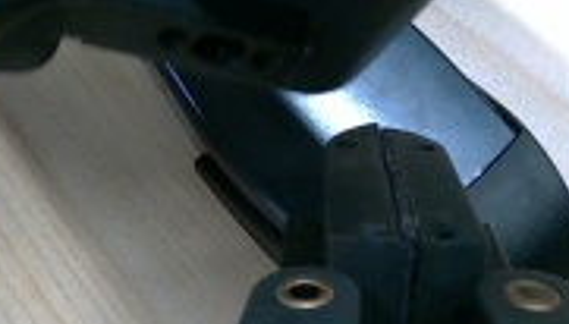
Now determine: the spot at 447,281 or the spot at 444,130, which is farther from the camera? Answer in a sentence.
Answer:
That would be the spot at 444,130.
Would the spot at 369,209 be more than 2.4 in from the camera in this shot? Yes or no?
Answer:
Yes
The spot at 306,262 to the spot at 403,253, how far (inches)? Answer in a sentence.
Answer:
They're about 0.5 in apart.
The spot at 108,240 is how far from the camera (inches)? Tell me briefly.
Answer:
5.0 in.
